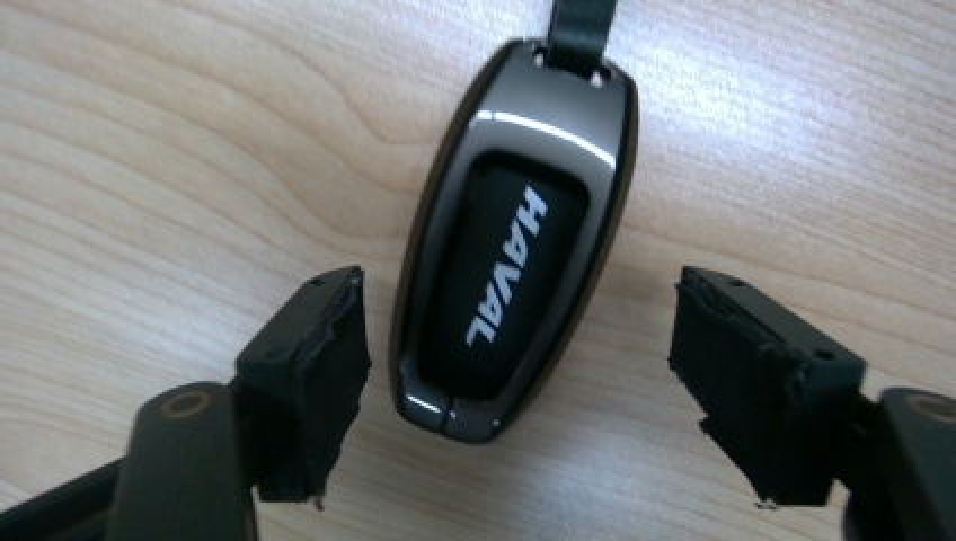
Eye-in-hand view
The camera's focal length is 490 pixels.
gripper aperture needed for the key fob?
Roughly 4.0 cm.

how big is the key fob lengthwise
Roughly 8.3 cm.

